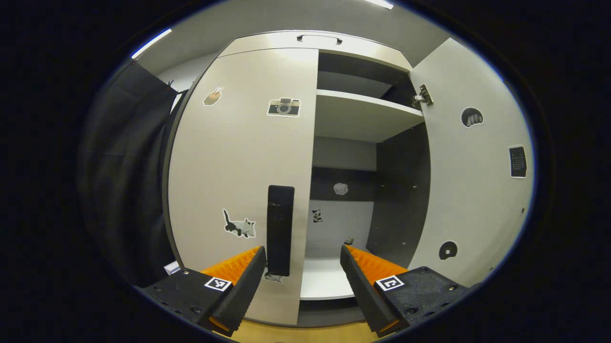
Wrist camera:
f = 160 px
Camera-to-point at (406, 194) range? Tell me briefly. -> 315 millimetres, roughly.
Camera-to-point at (417, 250) range? Tell me briefly. -> 210 millimetres, roughly.
Camera-to-point at (303, 218) range? Tell me briefly. -> 199 millimetres, roughly.
Camera-to-point at (372, 157) range? Tell me briefly. -> 514 millimetres, roughly.
